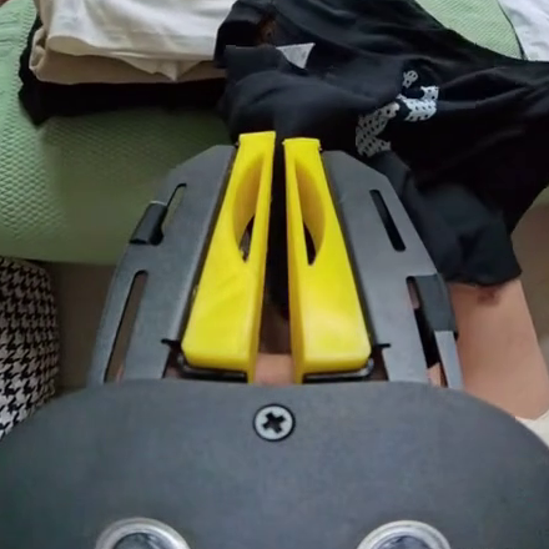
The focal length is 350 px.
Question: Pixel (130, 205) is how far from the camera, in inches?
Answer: About 14.3 in

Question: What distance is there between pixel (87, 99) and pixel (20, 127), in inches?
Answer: About 3.7 in

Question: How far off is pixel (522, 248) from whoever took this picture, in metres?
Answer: About 1.034 m

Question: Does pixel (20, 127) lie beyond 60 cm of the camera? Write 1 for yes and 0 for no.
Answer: 0

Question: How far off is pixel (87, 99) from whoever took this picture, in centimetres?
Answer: About 32.1 cm

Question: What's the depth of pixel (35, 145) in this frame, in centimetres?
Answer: About 32.4 cm

